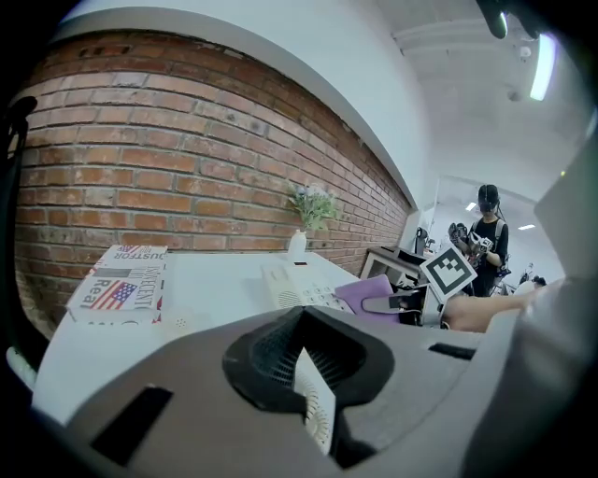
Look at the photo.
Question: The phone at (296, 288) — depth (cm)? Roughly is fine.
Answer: Its depth is about 29 cm.

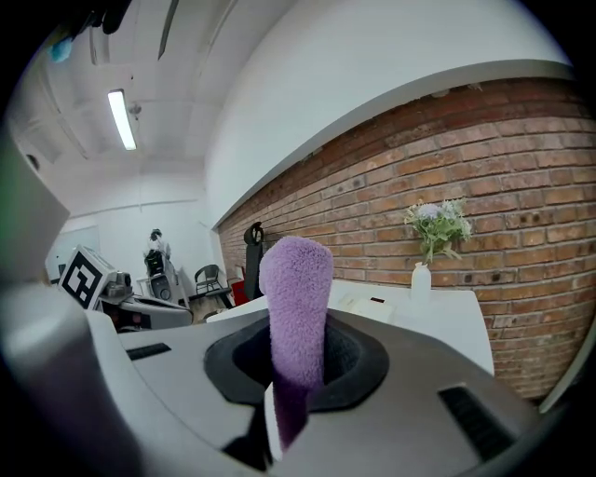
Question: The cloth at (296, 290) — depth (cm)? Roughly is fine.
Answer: Its depth is about 7 cm.

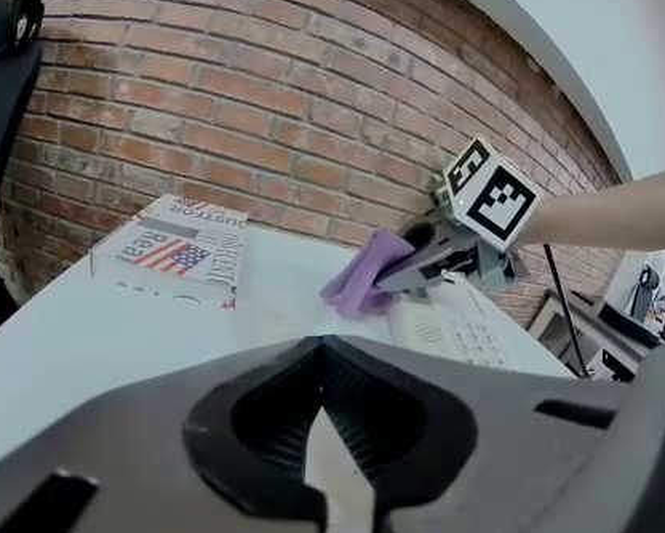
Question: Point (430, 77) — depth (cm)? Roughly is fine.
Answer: Its depth is about 44 cm.

